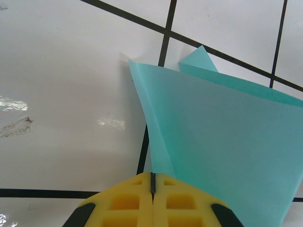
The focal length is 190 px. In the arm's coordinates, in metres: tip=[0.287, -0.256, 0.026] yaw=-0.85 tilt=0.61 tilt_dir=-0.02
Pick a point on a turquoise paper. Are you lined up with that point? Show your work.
Turquoise paper: pixel (227, 142)
Spot straight below the gripper: (140, 171)
Error right in the image ≈ 0.063 m
Error up in the image ≈ 0.014 m
Image right, in the arm's axes = (cos(yaw), sin(yaw)) = (cos(-0.85), sin(-0.85)) = (0.660, -0.751)
Image up, in the arm's axes = (-sin(yaw), cos(yaw)) = (0.751, 0.660)
Move = error right × image right + error up × image up = 0.063 × (0.660, -0.751) + 0.014 × (0.751, 0.660) = (0.052, -0.038) m
Target = tip + move = (0.287, -0.256) + (0.052, -0.038) = (0.339, -0.294) m
Length of the move = √(0.052² + (-0.038)²) = 0.064 m
Lined up (within 0.02 m)? 0.064 ≥ 0.02, so no
